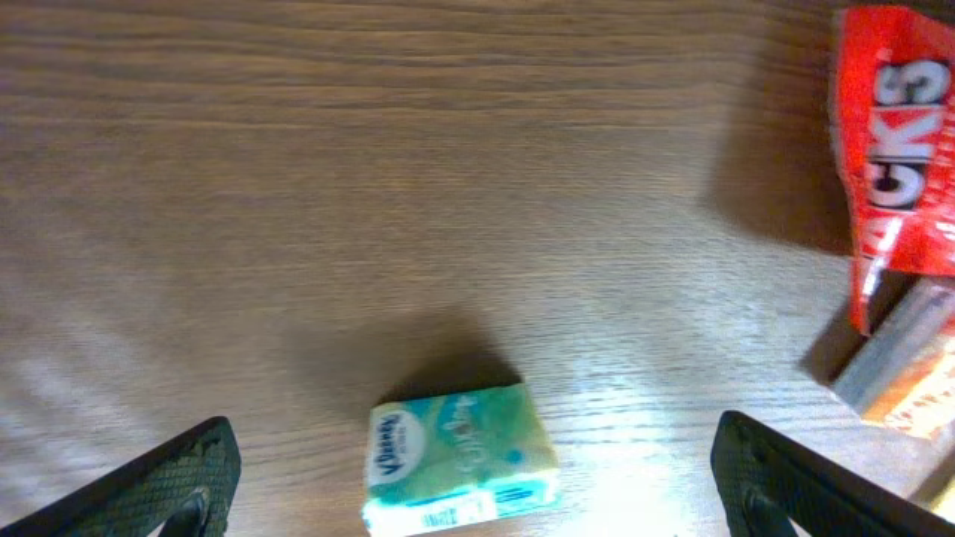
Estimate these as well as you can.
Suppose a coordinate system puts the red crinkly plastic packet @ (890, 102) at a higher x than the barcode @ (445, 515). Toward which image side, left or right, does x increase? Format: JSON
Answer:
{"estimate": "right"}
Which way, left or right in the camera's view, would the red crinkly plastic packet @ (890, 102) move if kicked on the side turned toward the barcode @ (445, 515)? Format: JSON
Answer:
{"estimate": "right"}
Suppose the picture is drawn on a screen starting at its top row. Which shows up first, the barcode @ (445, 515) or the red crinkly plastic packet @ (890, 102)? Format: JSON
Answer:
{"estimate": "the red crinkly plastic packet"}
